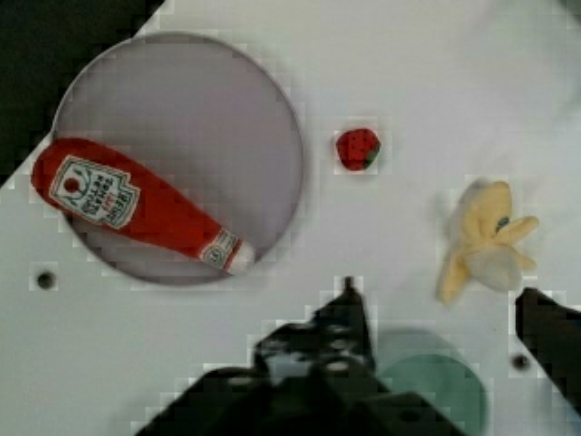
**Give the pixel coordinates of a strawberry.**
(358, 148)

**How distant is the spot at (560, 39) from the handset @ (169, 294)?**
can't see any handset

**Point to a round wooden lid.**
no round wooden lid in view

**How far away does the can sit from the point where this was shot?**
can not visible

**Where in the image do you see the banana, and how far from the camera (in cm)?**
(485, 240), 55.2 cm

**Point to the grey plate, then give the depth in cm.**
(215, 100), 58.6 cm

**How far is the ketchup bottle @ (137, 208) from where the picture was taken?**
52.7 cm

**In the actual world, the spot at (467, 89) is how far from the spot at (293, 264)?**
25.6 cm

